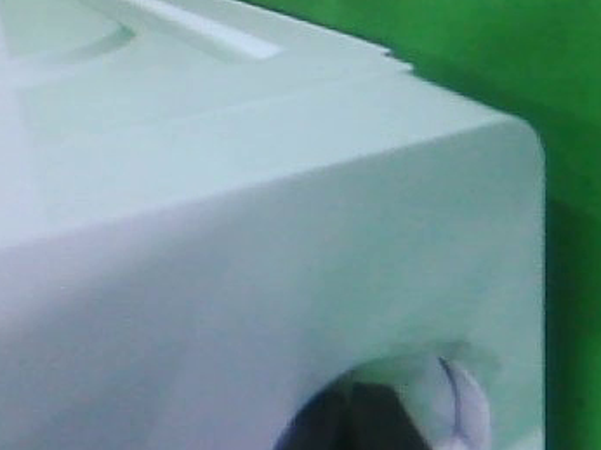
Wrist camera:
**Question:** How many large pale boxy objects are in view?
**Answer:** There is one large pale boxy object.

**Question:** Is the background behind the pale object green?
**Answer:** Yes, the background is green.

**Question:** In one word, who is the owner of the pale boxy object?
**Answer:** Unknown; the photo can't tell.

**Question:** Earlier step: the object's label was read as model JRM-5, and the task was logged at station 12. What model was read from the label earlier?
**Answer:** Model JRM-5.

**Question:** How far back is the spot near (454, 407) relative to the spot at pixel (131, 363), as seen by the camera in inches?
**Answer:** Depth difference is 0.8 in.

